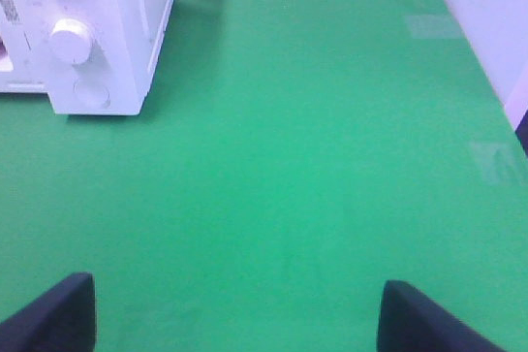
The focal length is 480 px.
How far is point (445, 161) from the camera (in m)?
0.491
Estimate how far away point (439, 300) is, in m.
0.393
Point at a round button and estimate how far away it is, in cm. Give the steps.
Position in the image: (71, 41)
Edges: (62, 60), (81, 22)
Span in the image = √((81 - 62)² + (60 - 22)²) = 42 px
Real span ≈ 3.9 cm
Depth = focal length × real span / span in the image = 480 × 3.9 / 42 = 44.6 cm
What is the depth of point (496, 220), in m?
0.443
